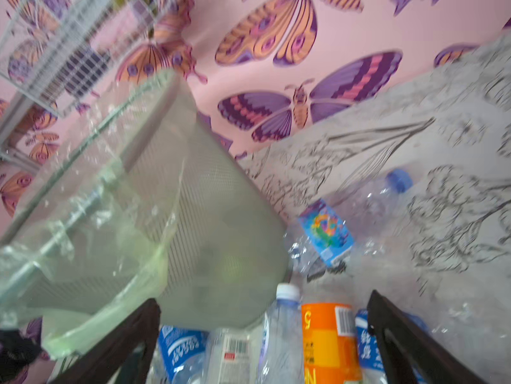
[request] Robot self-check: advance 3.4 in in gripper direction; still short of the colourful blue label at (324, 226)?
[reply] yes
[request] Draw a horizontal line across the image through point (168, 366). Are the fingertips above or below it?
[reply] above
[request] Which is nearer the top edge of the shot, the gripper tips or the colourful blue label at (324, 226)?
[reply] the colourful blue label at (324, 226)
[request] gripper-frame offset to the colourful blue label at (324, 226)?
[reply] right: 0.077 m / down: 0.081 m / forward: 0.173 m
